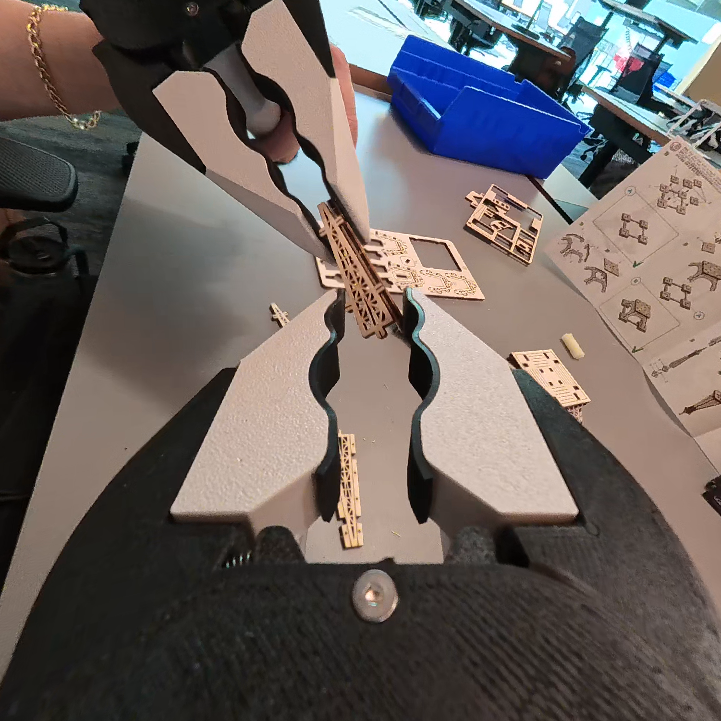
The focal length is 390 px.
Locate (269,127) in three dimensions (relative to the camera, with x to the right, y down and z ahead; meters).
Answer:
(-0.048, -0.127, 0.199)

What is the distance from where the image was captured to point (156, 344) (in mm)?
230

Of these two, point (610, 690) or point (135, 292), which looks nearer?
point (610, 690)

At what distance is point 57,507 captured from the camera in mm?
172

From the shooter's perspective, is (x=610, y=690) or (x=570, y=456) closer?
(x=610, y=690)

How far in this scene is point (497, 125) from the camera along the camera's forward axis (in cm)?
54.7

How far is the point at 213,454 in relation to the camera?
2.97 inches

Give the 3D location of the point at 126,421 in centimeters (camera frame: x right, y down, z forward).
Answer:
(-11.6, 2.8, 20.1)

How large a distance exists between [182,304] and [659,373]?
1.404ft

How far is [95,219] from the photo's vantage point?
1204 millimetres

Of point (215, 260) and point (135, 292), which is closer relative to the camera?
point (135, 292)

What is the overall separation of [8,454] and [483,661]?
264mm

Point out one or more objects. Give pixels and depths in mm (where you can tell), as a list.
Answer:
- blue bin [487,116]: 528 mm
- small white stub [573,346]: 360 mm
- loose lattice panel [349,484]
- grey table [192,265]: 275 mm
- instruction sheet [711,290]: 352 mm

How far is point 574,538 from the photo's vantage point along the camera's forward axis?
62 mm

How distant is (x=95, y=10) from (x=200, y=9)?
0.044m

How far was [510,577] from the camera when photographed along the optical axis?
0.054 m

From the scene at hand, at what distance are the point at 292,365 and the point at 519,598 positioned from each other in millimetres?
64

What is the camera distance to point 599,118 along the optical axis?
191.6 cm
